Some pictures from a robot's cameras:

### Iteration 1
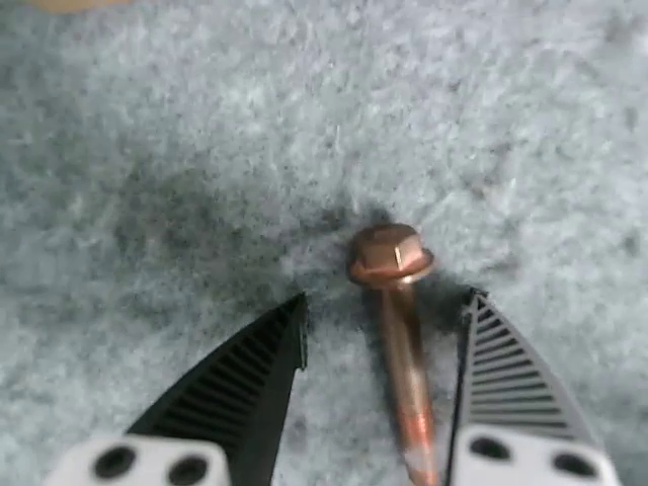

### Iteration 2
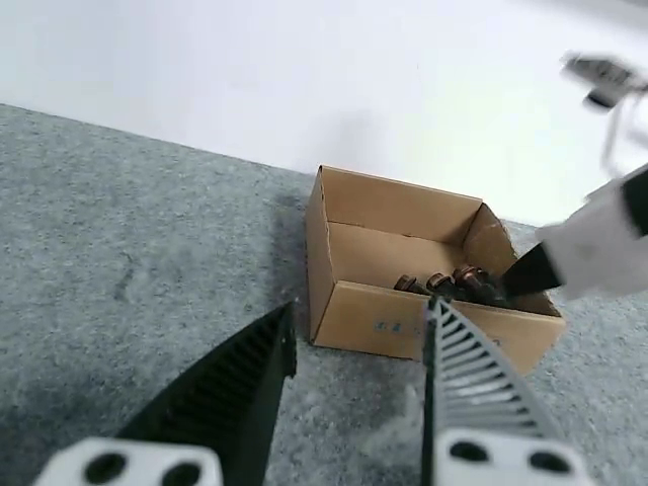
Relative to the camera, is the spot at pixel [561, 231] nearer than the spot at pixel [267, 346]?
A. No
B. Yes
A
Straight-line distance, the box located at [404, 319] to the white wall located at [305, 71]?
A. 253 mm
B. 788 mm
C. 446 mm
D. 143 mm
A
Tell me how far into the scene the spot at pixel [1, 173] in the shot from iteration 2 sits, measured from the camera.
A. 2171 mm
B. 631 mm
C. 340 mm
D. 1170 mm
C
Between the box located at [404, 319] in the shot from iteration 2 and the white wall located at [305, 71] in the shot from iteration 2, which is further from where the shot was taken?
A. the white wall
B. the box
A
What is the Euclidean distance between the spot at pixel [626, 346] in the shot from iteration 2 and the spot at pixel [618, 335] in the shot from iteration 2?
12 mm
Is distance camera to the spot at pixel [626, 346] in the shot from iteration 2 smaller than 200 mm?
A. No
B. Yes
A
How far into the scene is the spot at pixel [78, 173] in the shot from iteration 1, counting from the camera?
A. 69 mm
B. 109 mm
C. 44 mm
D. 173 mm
B
